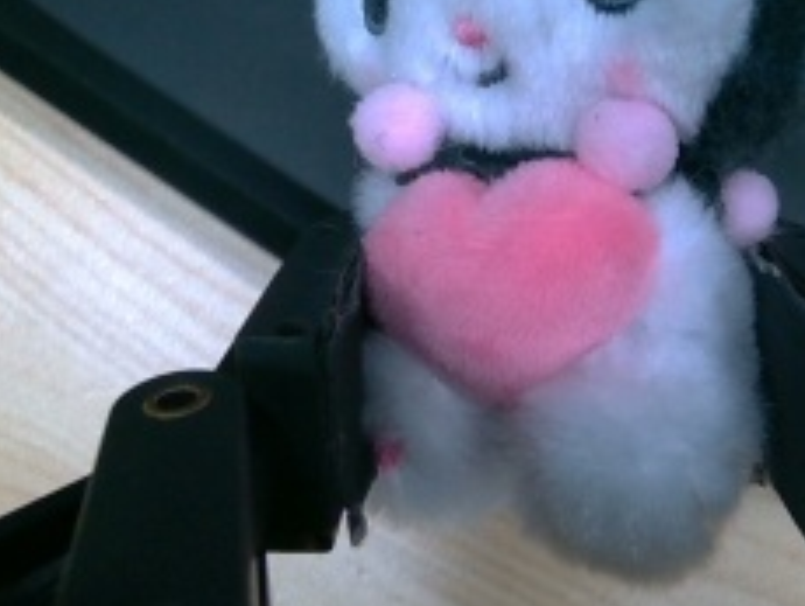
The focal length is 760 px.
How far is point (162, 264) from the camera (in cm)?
16.5
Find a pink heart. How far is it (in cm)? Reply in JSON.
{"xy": [512, 260], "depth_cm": 7.4}
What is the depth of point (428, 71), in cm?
8.2
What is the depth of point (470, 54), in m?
0.080
